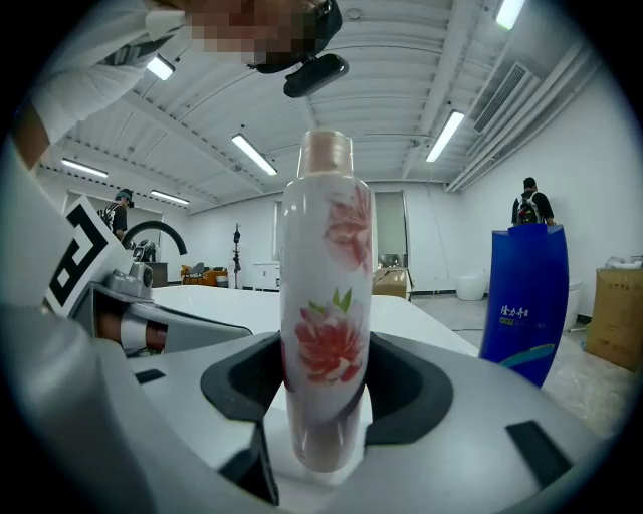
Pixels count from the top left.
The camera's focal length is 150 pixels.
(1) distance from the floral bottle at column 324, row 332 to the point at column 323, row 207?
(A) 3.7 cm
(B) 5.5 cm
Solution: B
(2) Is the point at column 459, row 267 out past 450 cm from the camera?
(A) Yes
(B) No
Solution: B
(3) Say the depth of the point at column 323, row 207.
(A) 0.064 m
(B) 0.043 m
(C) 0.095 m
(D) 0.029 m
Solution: A
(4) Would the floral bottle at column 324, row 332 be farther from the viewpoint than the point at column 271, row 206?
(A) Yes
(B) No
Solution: B
